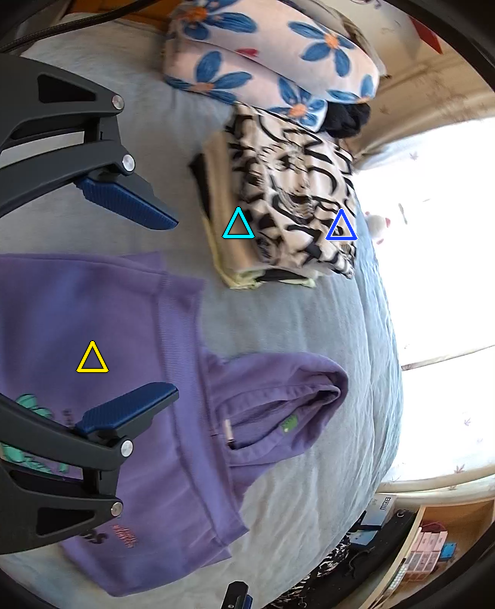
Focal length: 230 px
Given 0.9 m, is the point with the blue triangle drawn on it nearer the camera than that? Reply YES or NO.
YES
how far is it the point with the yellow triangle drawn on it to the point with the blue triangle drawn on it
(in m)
0.439 m
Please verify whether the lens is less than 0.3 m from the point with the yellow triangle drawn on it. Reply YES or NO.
YES
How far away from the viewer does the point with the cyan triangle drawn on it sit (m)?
0.343 m
